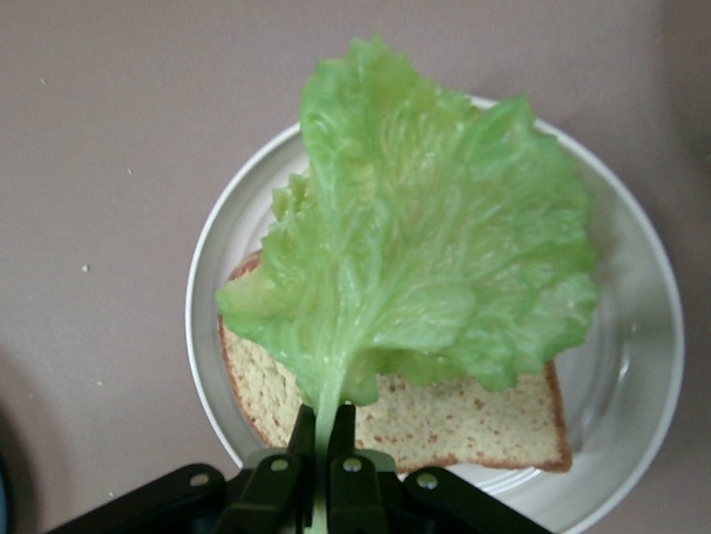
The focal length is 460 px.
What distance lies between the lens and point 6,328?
0.273m

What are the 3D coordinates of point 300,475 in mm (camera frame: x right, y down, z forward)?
(-14, 53, 116)

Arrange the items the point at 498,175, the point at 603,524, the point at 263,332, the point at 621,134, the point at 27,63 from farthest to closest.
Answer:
the point at 27,63, the point at 603,524, the point at 621,134, the point at 263,332, the point at 498,175

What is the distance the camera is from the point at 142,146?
229mm

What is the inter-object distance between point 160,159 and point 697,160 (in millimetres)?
235

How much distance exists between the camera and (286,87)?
0.672 feet

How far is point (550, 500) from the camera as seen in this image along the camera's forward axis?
18.4cm

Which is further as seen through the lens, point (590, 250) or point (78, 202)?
point (78, 202)

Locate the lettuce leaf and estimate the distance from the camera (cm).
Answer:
(421, 259), 12.7 cm

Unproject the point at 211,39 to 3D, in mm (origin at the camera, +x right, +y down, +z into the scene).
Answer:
(-67, -106, 211)

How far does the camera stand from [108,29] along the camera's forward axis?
0.734ft

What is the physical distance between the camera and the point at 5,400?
283 mm

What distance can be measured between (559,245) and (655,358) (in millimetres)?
74

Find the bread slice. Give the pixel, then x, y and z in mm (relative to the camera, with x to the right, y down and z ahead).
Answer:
(451, 424), at (39, 65, 186)

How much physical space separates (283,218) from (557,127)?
117 millimetres

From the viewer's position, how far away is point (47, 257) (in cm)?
25.6

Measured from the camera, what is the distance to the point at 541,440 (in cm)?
17.8

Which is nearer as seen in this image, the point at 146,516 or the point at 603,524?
the point at 146,516

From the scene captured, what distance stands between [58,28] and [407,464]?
27.3 centimetres
